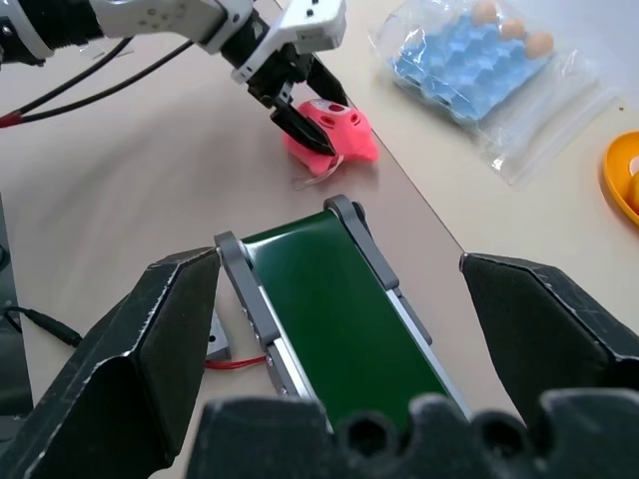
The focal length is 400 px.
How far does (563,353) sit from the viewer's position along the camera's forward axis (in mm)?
66

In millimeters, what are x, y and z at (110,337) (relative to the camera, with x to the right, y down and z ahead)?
(-31, 15, 61)

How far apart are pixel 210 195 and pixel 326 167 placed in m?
0.118

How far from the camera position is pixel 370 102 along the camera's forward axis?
500mm

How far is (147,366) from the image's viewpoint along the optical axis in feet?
0.197

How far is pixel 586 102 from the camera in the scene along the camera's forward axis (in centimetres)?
53.8

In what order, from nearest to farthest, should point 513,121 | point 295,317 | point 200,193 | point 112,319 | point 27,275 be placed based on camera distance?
point 112,319, point 295,317, point 27,275, point 200,193, point 513,121

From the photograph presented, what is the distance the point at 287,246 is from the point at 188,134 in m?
0.214

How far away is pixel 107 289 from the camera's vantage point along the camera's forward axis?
12.90 inches

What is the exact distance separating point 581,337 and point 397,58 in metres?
0.514

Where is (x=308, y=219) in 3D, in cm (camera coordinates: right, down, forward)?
(-0.3, -1.7, 31.8)

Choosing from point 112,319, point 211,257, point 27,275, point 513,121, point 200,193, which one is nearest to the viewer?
point 112,319

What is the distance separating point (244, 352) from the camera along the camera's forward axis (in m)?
0.311

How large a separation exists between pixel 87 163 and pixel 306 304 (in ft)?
0.917

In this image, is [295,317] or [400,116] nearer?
[295,317]

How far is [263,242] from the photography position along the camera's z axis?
29.8cm

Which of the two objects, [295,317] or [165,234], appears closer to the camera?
[295,317]

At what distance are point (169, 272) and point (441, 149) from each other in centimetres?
45.0

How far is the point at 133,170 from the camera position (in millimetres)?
396

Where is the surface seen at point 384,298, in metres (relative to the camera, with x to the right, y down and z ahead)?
(0.052, 0.041, 0.283)

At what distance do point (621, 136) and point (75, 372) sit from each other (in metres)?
0.617

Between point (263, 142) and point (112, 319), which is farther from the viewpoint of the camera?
point (263, 142)

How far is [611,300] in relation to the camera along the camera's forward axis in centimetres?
38.5
